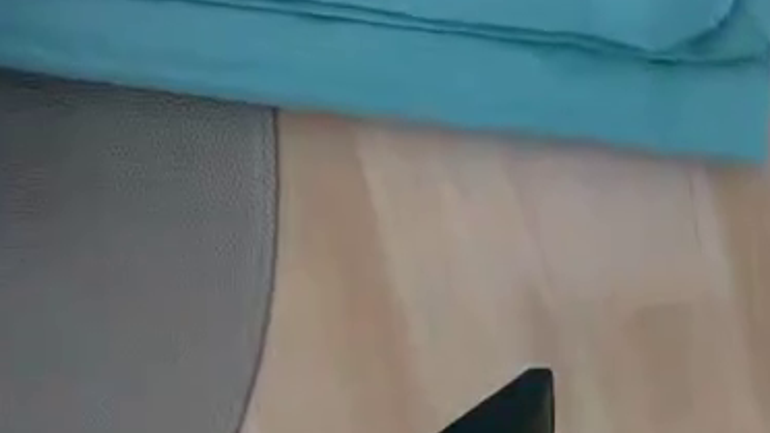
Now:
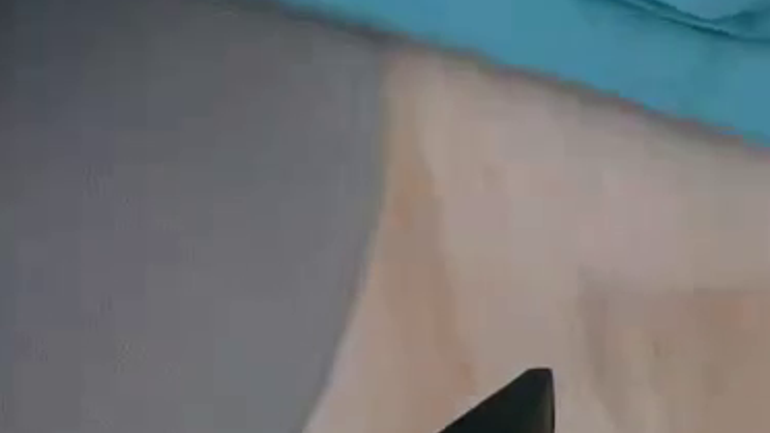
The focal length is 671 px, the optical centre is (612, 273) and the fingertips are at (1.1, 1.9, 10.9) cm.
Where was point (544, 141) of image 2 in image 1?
[491, 180]
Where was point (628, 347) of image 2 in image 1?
[576, 357]
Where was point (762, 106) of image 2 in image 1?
[716, 127]
